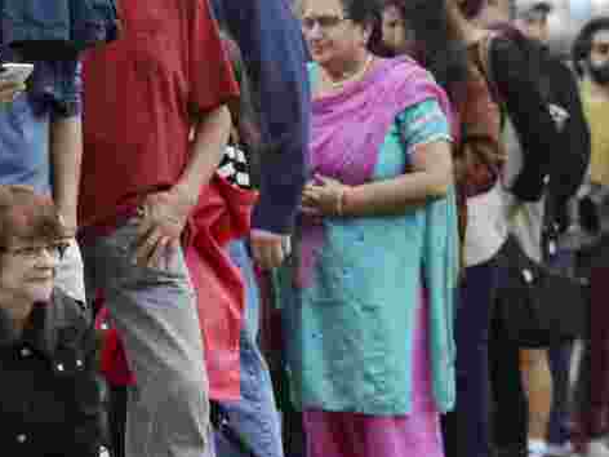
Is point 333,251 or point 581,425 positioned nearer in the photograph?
point 333,251

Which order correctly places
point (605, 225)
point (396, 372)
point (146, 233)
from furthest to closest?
point (605, 225) > point (396, 372) > point (146, 233)

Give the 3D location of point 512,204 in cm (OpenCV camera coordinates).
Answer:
(77, -9, 1802)

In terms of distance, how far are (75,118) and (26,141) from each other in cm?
35

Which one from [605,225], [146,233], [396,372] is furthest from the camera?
[605,225]

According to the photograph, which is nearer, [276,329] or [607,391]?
[276,329]

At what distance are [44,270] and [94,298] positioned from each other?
1.89 meters

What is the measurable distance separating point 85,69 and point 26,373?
1657mm

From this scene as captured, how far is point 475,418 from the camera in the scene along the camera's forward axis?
1704cm

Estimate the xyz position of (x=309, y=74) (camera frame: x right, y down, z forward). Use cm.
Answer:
(1, -45, 1433)

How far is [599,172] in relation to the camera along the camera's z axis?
22151mm

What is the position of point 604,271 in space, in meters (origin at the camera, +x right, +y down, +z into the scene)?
(1.37, 0.20, 22.41)

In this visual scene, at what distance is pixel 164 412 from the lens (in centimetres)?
1211

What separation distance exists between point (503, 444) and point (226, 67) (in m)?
6.11

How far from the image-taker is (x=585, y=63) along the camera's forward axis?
22.7m

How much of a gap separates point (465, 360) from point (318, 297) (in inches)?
93.1

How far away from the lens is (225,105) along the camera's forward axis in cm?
1241

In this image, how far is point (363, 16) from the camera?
48.7ft

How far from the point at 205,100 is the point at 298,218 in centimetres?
259

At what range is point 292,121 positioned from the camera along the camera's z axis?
13144 mm

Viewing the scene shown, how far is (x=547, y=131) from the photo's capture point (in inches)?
693

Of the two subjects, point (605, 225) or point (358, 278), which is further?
point (605, 225)

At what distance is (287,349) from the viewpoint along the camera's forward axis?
1501cm
